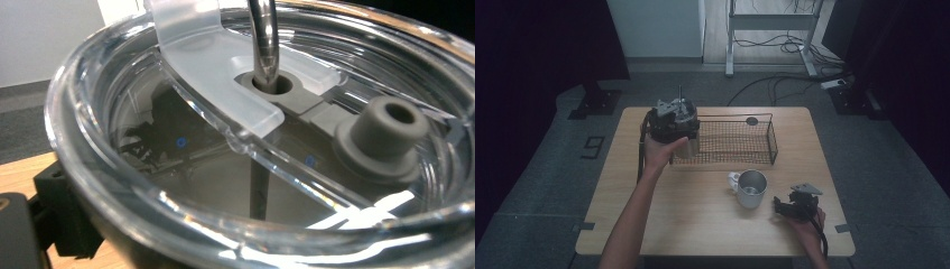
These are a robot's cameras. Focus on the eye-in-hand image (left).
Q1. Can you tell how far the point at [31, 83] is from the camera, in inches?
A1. Around 57.9 in.

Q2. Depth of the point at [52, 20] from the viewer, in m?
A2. Around 1.297 m.

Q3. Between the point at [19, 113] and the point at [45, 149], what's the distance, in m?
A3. Around 0.363 m.

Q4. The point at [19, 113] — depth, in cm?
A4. Around 130.9 cm.

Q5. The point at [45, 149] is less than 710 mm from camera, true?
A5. No.

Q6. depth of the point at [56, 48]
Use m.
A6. Around 1.391 m.

